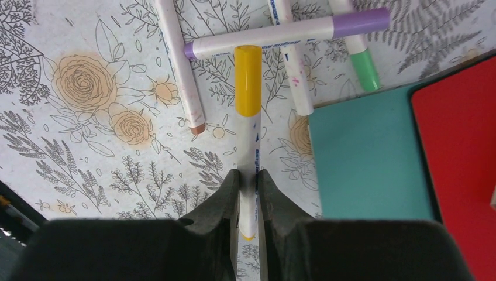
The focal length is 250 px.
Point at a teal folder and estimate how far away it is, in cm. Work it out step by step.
Position in the image: (365, 143)
Edge pixels: (316, 169), (420, 152)
Size in the image = √((420 − 316)² + (169 − 152)²) = 105 px
Actual size ≈ 8.7 cm
Depth = focal length × actual size / size in the image = 250 × 8.7 / 105 = 20.7 cm
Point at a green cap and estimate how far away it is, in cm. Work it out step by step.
Position in the image: (362, 61)
Edge pixels: (359, 53), (373, 91)
Size in the image = √((373 − 359)² + (91 − 53)²) = 40 px
Actual size ≈ 2.9 cm
Depth = focal length × actual size / size in the image = 250 × 2.9 / 40 = 18.1 cm
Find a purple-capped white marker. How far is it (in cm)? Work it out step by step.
Position in the image: (365, 21)
Edge pixels: (184, 51), (390, 18)
Size in the image = √((390 − 184)² + (51 − 18)²) = 209 px
Actual size ≈ 12.4 cm
Depth = focal length × actual size / size in the image = 250 × 12.4 / 209 = 14.8 cm
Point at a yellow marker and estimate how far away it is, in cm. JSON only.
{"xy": [247, 52], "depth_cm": 10.5}
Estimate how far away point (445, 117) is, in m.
0.191
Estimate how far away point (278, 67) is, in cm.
17.8
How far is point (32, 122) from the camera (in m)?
0.181
